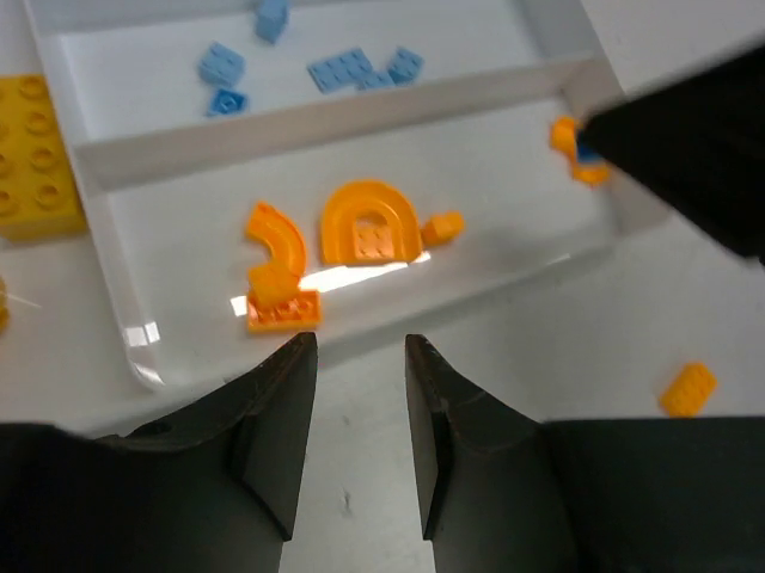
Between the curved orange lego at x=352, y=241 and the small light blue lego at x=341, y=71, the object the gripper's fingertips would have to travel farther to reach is the small light blue lego.
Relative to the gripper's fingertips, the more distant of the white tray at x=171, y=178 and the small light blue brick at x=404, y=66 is the small light blue brick.
